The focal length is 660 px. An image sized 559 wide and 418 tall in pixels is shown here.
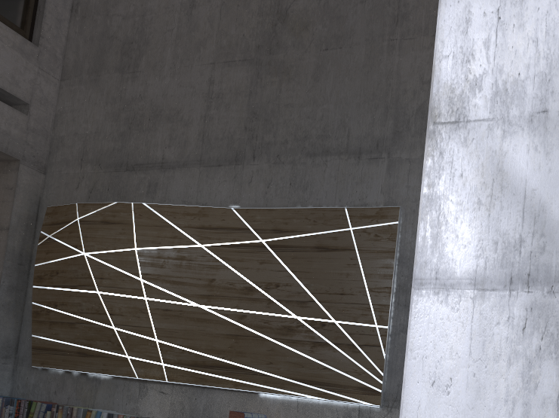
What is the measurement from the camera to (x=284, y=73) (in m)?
5.92

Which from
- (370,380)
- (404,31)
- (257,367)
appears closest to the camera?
(370,380)

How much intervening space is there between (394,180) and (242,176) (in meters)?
1.35

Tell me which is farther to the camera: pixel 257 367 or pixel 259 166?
pixel 259 166

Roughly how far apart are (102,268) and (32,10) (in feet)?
9.20

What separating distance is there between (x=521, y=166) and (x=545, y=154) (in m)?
0.05

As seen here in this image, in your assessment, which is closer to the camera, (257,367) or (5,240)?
(257,367)

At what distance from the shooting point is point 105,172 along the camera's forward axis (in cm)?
649

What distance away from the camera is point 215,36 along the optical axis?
6360mm

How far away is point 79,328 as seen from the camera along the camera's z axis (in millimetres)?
5860

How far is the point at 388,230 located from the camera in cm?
504

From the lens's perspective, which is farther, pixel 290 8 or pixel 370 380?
pixel 290 8

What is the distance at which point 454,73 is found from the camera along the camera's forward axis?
1476mm

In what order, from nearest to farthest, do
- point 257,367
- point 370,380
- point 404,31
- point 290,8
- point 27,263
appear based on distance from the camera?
point 370,380 < point 257,367 < point 404,31 < point 290,8 < point 27,263

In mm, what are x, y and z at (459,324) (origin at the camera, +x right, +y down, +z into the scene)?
(363, 232, 1306)

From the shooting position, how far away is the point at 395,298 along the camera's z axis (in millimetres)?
4887

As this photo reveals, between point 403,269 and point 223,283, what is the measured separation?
4.92 feet

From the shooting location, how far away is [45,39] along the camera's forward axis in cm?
696

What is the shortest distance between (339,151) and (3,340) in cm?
360

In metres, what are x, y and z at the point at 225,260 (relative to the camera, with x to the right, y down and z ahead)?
(-0.45, 0.43, 5.52)

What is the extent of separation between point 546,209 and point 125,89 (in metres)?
5.83

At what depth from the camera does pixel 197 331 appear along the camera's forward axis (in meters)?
5.42

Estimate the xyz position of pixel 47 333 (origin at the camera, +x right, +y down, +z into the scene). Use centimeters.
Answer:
(-213, 114, 606)
